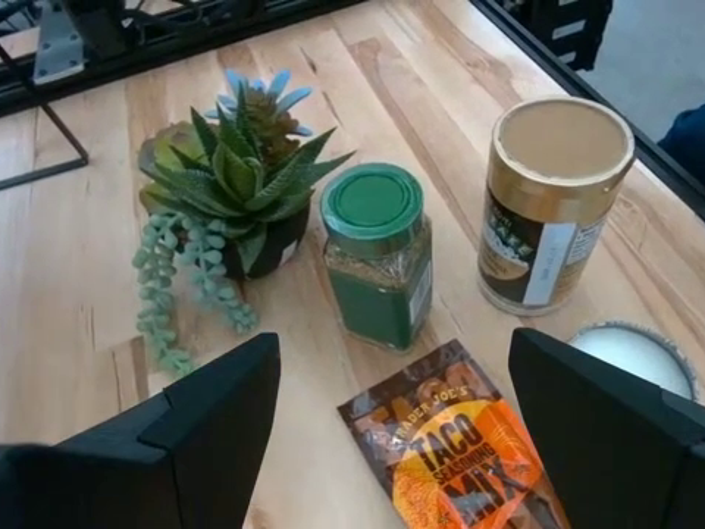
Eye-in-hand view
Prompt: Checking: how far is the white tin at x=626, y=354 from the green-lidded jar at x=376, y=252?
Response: The Euclidean distance from the white tin at x=626, y=354 to the green-lidded jar at x=376, y=252 measures 13.4 cm.

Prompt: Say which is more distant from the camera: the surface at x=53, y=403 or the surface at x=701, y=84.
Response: Given the surface at x=53, y=403 and the surface at x=701, y=84, the farther one from the lens is the surface at x=701, y=84.

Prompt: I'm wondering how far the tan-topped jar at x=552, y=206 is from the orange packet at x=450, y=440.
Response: The estimated distance from the tan-topped jar at x=552, y=206 to the orange packet at x=450, y=440 is 12.7 cm.

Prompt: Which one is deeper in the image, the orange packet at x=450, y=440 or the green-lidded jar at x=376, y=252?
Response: Of the two, the green-lidded jar at x=376, y=252 and the orange packet at x=450, y=440, the farther is the orange packet.

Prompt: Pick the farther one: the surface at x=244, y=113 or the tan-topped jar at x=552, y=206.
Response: For the surface at x=244, y=113 versus the tan-topped jar at x=552, y=206, the deeper object is the surface at x=244, y=113.

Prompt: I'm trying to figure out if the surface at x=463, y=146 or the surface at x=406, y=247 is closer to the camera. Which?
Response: Weighing the surface at x=463, y=146 against the surface at x=406, y=247 for camera distance, the nearer is the surface at x=406, y=247.

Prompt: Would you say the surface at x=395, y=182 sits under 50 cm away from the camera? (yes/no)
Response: Yes

